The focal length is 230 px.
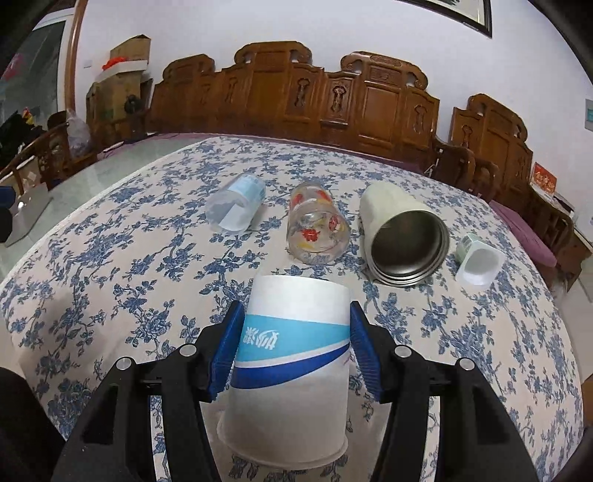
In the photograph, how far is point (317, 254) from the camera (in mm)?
262

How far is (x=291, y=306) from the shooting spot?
9.6 cm

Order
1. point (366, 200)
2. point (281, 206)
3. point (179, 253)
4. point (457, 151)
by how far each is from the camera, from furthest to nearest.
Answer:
point (457, 151), point (281, 206), point (366, 200), point (179, 253)

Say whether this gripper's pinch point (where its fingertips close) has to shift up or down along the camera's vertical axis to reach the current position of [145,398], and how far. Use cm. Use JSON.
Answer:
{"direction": "down", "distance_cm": 1.7}

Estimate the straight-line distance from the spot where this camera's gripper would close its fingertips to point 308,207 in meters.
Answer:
0.129

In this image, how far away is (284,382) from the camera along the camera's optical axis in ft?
0.273

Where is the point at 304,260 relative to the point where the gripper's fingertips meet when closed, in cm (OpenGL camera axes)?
(0.9, 2.5, -12.2)

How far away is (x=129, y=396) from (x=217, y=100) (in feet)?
5.543

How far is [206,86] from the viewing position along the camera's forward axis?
48.34 inches

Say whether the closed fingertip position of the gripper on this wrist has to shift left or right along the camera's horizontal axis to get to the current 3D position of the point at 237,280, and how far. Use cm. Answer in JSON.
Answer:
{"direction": "left", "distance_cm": 5.8}

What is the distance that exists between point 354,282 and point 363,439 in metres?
0.157

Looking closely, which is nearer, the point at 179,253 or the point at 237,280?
the point at 237,280

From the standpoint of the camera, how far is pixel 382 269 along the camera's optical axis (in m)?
0.233

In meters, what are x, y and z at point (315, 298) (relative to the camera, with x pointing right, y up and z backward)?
(0.009, -0.021, -0.098)

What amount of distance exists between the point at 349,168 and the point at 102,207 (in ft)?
1.834

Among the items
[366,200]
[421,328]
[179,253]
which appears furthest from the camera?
[366,200]

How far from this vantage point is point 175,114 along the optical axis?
1.360m

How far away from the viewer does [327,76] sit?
3.466 ft

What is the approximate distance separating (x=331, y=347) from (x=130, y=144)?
68.33 inches

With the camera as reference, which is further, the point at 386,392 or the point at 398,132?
the point at 398,132

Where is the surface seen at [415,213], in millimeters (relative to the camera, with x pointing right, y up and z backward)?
(127, 39, -216)

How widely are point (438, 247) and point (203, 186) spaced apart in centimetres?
38.2

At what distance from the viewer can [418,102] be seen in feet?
3.190

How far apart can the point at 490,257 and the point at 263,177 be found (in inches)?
16.17

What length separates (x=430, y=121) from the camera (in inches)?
39.18

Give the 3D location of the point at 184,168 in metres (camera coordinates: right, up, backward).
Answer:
(-0.250, 0.184, -0.448)

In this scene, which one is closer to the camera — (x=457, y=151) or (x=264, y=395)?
(x=264, y=395)
